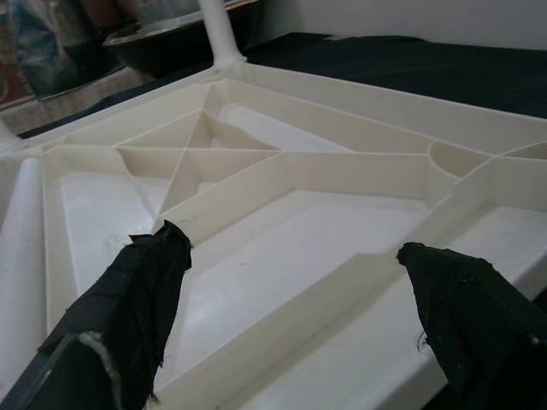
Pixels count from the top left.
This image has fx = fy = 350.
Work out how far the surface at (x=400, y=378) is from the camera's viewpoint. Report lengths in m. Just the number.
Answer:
0.123
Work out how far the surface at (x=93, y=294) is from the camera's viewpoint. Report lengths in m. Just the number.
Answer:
0.065
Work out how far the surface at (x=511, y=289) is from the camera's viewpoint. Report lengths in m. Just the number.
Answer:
0.068
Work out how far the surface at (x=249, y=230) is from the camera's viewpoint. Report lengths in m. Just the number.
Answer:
0.237
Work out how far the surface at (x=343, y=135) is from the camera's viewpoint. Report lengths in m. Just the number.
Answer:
0.297
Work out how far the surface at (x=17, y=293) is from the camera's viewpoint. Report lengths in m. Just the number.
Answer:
0.210
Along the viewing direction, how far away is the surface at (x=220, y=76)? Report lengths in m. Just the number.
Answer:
0.496
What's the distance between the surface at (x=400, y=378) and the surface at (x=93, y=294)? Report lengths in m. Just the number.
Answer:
0.107
